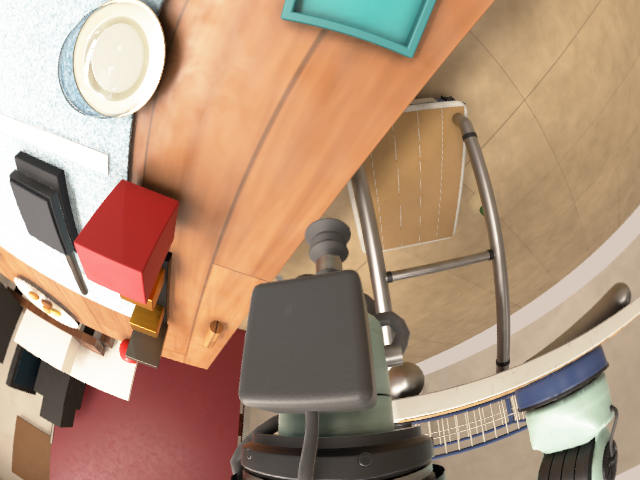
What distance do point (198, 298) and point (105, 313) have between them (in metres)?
0.44

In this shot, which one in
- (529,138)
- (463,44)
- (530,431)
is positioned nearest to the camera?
(530,431)

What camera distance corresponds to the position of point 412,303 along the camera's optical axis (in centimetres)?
199.8

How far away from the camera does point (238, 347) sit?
2187 millimetres

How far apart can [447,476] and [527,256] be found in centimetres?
441.2

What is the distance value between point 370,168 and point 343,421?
3.102 feet

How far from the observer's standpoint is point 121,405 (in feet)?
4.10

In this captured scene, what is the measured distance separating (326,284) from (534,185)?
168.8cm

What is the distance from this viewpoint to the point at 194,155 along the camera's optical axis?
0.23 meters

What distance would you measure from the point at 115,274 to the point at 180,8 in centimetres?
24.5

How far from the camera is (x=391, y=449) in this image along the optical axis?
0.145 feet

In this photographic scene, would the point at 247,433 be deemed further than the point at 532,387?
Yes

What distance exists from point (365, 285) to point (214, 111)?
5.509 ft

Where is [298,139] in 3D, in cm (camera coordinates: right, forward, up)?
(-2.0, 22.5, 9.5)

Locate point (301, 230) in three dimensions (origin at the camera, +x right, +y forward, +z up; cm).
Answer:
(-2.3, 31.2, 1.2)

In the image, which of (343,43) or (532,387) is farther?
(532,387)

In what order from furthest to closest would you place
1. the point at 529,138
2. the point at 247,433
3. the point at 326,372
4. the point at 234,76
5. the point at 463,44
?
1. the point at 247,433
2. the point at 529,138
3. the point at 463,44
4. the point at 234,76
5. the point at 326,372

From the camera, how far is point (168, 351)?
735 mm

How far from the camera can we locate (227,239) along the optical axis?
322mm

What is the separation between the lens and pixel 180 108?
0.627ft

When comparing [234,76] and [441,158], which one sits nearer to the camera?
[234,76]

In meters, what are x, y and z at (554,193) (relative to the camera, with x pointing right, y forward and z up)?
(1.551, 1.129, 0.307)

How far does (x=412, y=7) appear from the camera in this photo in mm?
126
